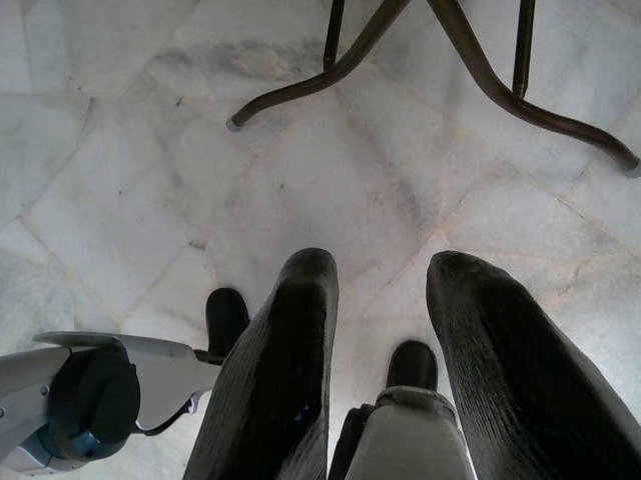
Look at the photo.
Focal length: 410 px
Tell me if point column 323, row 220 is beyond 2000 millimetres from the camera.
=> no
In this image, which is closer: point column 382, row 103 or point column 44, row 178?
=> point column 382, row 103
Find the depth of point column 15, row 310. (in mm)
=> 782
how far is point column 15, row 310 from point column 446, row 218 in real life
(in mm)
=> 825
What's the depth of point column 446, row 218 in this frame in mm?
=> 647
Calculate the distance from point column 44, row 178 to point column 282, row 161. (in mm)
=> 504
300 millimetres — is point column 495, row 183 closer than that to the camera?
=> no
